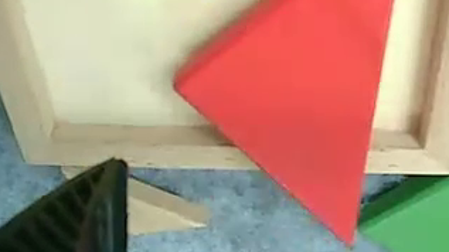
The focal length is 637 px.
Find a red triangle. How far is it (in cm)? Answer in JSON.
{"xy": [312, 75], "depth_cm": 15.3}
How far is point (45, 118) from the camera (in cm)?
18.0
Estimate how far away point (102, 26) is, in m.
0.162
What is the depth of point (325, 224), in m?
0.184
